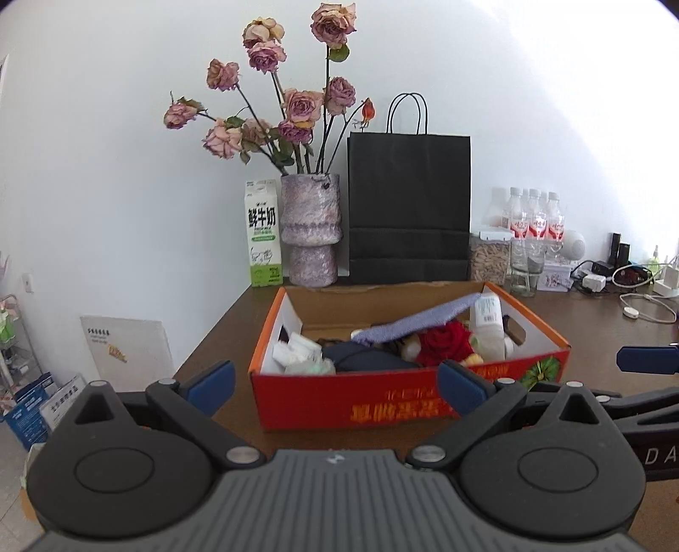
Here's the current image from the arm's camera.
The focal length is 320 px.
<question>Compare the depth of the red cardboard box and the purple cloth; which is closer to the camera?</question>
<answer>The red cardboard box</answer>
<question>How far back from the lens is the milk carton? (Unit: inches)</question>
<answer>~26.7 inches</answer>
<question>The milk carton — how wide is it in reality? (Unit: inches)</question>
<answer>~2.8 inches</answer>
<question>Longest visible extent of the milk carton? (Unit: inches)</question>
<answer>~9.4 inches</answer>
